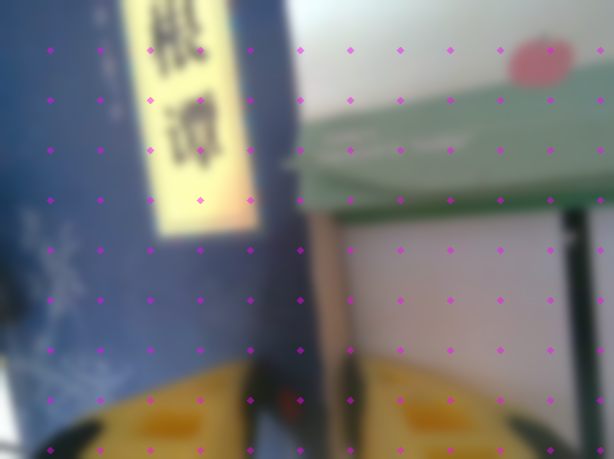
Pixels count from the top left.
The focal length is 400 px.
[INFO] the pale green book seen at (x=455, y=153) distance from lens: 7 cm.
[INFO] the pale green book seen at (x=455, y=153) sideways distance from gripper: Right by 3 cm.
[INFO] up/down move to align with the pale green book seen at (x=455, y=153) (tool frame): Up by 5 cm.
